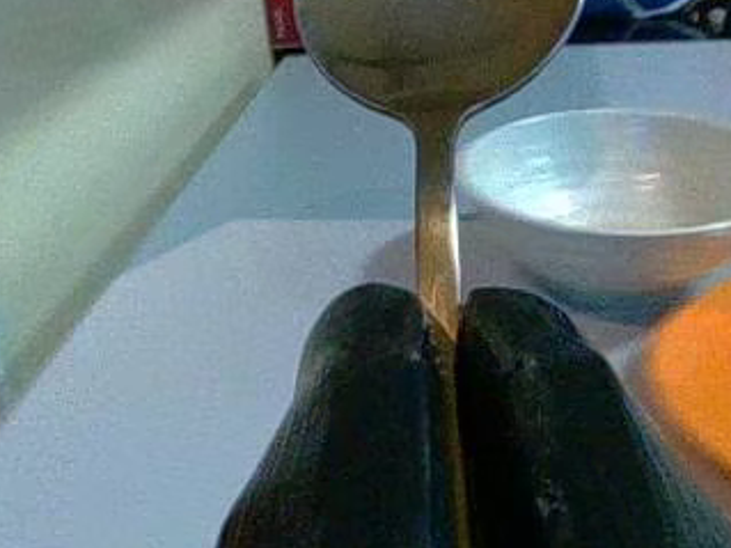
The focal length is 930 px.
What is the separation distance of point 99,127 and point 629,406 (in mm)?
556

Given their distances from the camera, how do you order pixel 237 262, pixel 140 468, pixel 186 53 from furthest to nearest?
1. pixel 186 53
2. pixel 237 262
3. pixel 140 468

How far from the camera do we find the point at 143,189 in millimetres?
650

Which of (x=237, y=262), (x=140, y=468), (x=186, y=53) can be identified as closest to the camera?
(x=140, y=468)

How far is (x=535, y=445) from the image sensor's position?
2.67 inches

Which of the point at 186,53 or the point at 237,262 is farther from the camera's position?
the point at 186,53

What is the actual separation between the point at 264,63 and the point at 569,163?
487 millimetres

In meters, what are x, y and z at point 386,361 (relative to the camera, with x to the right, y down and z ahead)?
(0.002, 0.007, 0.076)

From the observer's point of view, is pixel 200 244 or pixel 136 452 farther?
pixel 200 244

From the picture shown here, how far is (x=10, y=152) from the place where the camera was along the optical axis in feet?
1.583

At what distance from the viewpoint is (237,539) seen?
67 mm

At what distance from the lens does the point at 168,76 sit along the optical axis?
2.301 feet

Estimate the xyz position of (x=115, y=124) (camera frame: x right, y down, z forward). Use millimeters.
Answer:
(-165, -98, 608)

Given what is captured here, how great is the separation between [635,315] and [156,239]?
0.286 m

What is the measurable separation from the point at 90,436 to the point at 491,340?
1.145ft

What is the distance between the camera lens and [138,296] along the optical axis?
50.2cm

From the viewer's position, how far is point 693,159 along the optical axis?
1.597 ft

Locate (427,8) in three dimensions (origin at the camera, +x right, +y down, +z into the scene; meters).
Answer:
(0.009, -0.037, 0.128)

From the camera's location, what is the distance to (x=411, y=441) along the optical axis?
0.067 m

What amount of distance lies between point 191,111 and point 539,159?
1.137ft

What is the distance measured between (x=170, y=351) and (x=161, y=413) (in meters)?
0.048

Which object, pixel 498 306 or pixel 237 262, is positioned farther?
pixel 237 262

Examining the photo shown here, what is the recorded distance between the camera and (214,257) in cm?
53.8
